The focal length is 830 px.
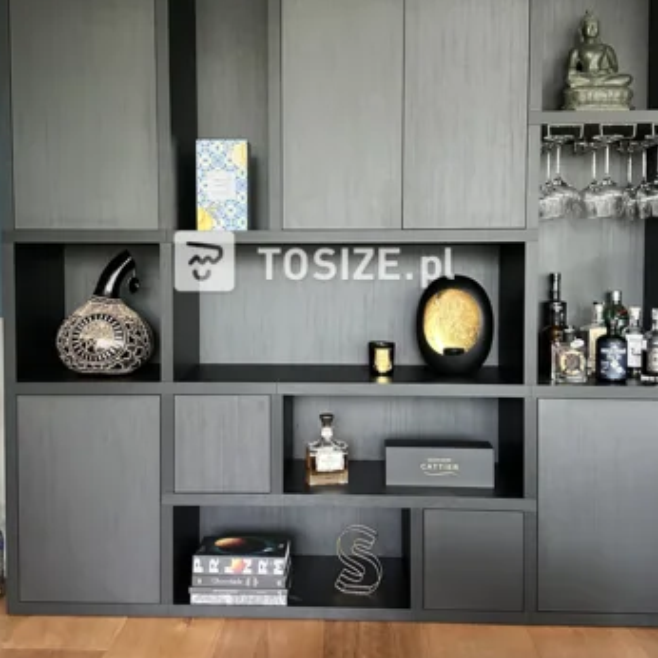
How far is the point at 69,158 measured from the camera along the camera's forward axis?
2378 millimetres

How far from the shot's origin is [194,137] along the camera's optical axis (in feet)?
8.81

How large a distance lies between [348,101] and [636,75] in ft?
3.29

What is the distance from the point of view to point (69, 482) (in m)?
2.43

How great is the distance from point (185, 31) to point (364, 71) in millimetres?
622

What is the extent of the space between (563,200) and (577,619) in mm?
1194

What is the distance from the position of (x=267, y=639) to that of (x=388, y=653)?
34 centimetres

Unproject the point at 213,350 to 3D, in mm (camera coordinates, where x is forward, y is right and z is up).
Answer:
(2783, -388, -72)

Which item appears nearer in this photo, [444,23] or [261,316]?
[444,23]

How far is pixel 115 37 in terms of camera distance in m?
2.34

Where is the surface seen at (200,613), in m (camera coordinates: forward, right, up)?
(2.43, -0.37, -0.82)

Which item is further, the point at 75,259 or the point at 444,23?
the point at 75,259

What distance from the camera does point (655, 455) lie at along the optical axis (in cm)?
236

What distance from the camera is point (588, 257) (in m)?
2.71

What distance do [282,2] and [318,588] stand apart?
1.73 meters

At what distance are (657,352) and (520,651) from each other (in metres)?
0.93

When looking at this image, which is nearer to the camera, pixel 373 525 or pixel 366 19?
pixel 366 19

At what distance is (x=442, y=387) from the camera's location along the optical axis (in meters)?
2.39

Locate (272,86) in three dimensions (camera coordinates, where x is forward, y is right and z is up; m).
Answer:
(2.34, -0.16, 0.70)

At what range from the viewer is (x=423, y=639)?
2.30m

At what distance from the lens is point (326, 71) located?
92.1 inches
